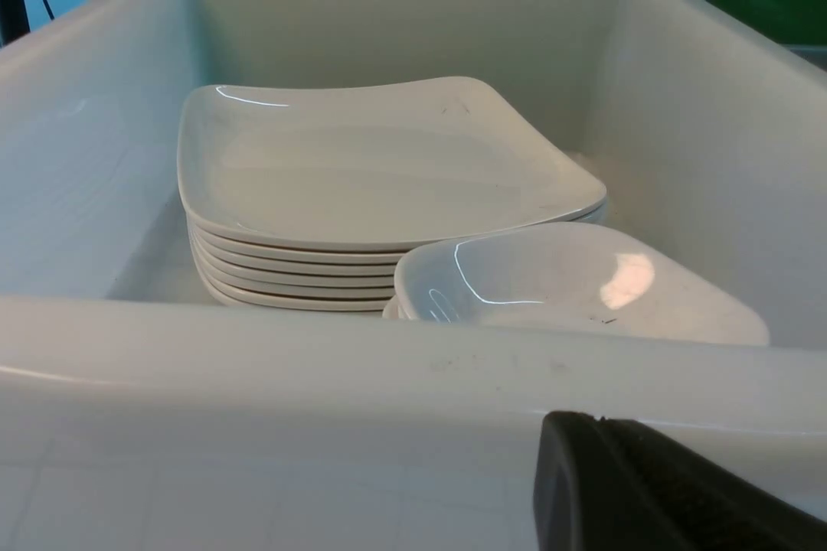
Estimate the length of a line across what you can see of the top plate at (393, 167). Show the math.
Physical size: about 24.4 cm
Opposite edges: (178, 173), (569, 158)
Size in the image = sqrt((569 - 178)^2 + (173 - 158)^2) = 391 px
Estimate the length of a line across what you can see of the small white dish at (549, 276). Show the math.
Physical size: about 12.6 cm
Opposite edges: (399, 264), (719, 289)
Size in the image = sqrt((719 - 399)^2 + (289 - 264)^2) = 321 px
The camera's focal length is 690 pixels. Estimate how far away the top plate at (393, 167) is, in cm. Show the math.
Distance from the camera = focal length * physical size / size in the image = 690 * 24.4 / 391 = 43.1 cm
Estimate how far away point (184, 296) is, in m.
0.425
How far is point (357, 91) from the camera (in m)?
0.547
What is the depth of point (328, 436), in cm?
12.6
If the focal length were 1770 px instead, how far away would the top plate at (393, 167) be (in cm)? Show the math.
Distance from the camera = focal length * physical size / size in the image = 1770 * 24.4 / 391 = 110.5 cm
